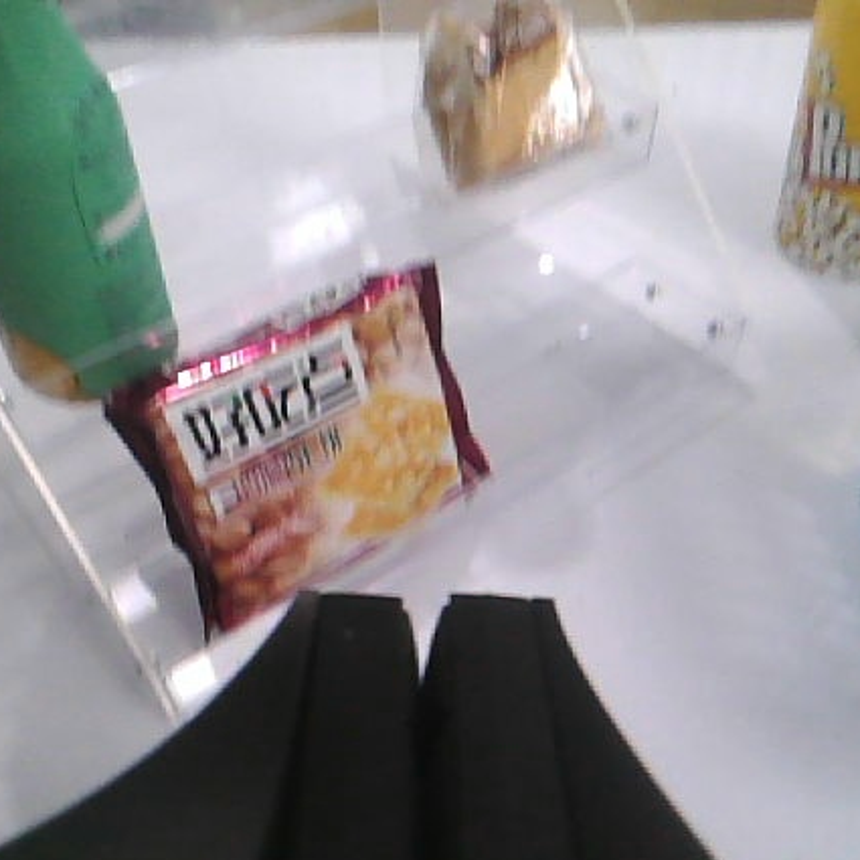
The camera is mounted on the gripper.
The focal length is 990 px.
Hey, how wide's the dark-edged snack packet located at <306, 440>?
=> 13.6 centimetres.
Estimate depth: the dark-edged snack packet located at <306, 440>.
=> 38.9 centimetres.
